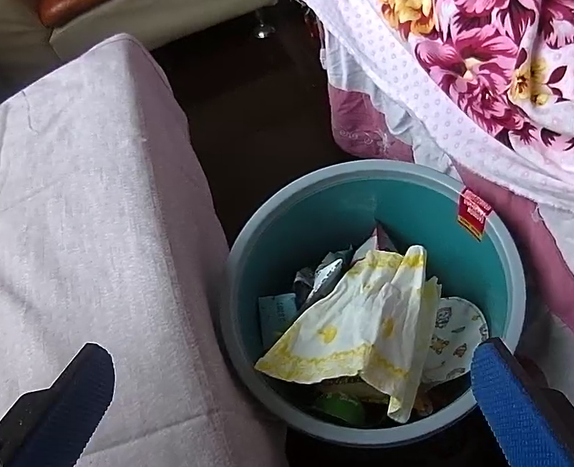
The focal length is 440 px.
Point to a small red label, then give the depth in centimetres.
(x=474, y=210), 33.5 centimetres
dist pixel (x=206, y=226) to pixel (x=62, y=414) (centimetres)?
34.6 centimetres
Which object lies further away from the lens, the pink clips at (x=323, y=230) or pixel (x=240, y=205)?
not in view
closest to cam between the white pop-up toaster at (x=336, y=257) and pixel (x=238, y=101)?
not in the image
